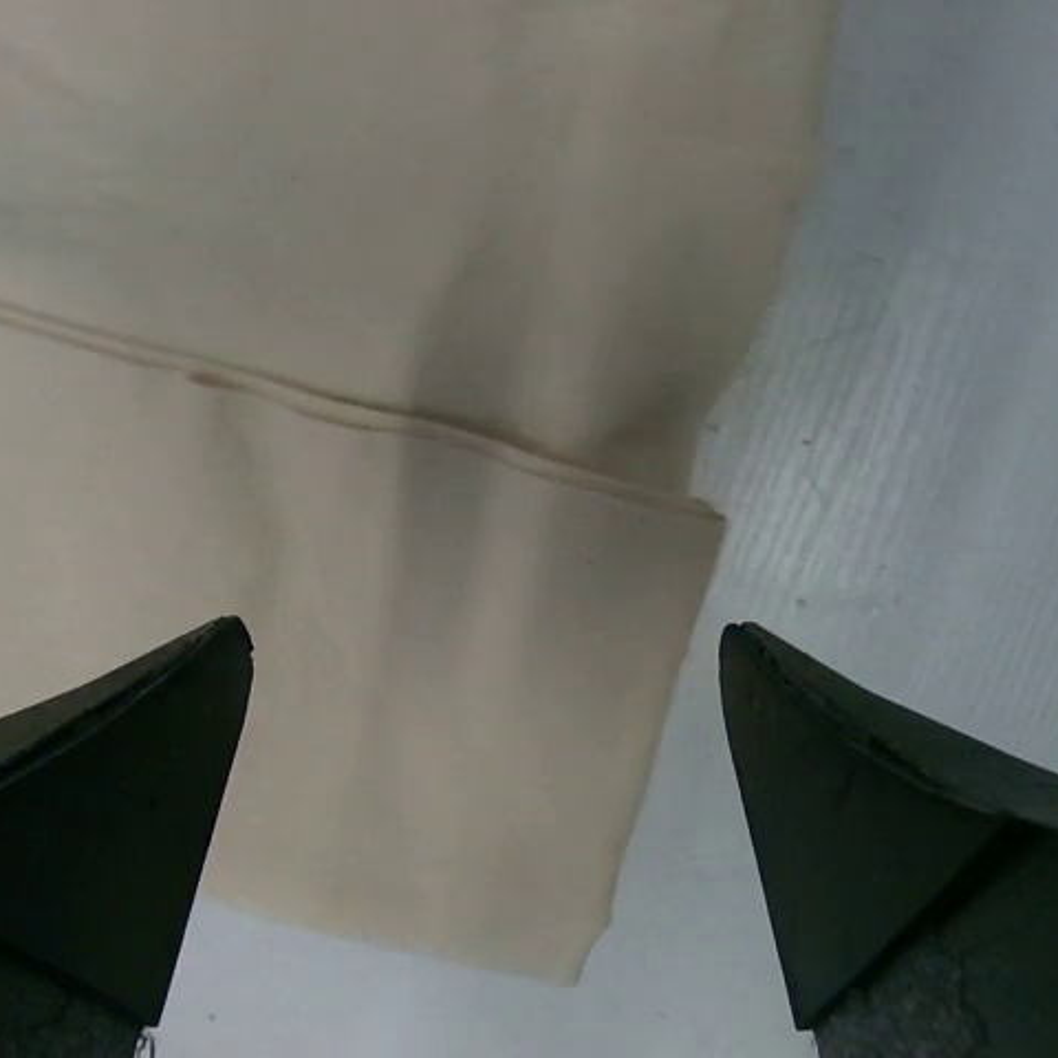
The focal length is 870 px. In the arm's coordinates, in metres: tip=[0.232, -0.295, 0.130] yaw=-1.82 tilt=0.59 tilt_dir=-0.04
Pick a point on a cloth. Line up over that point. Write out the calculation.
Cloth: at (322, 320)
Going straight down, the gripper lands at: (555, 486)
Offset right in the image ≈ -0.066 m
Offset up in the image ≈ 0.046 m
Image right, in the arm's axes = (cos(yaw), sin(yaw)) = (cos(-1.82), sin(-1.82)) = (-0.247, -0.969)
Image up, in the arm's axes = (-sin(yaw), cos(yaw)) = (0.969, -0.247)
Move = offset right × image right + offset up × image up = -0.066 × (-0.247, -0.969) + 0.046 × (0.969, -0.247) = (0.061, 0.053) m
New position = tip + move = (0.232, -0.295) + (0.061, 0.053) = (0.293, -0.242) m
Distance to move = √(0.061² + 0.053²) = 0.081 m
Lined up already (within 0.02 m)? 0.081 ≥ 0.02, so no
